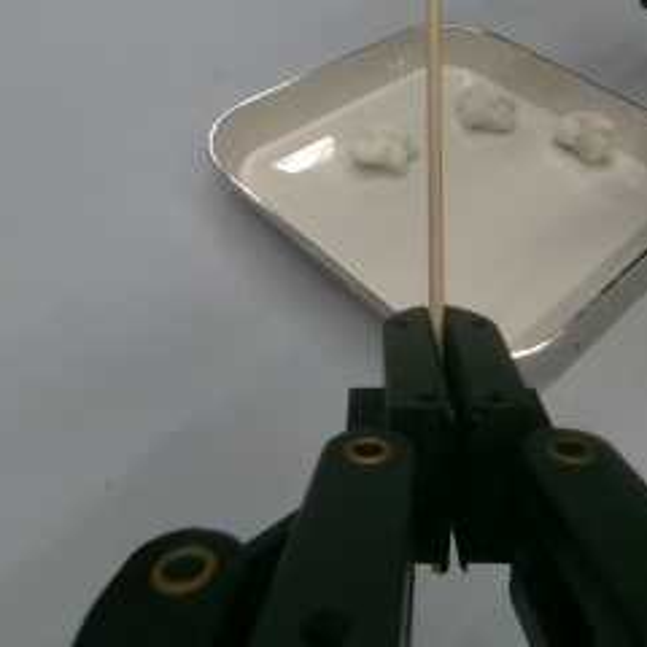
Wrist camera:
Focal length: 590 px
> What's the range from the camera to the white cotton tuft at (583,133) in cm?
23.3
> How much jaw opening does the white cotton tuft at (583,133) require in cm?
2.1
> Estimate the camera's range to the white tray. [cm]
21.8
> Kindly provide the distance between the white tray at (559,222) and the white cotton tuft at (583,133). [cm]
4.4
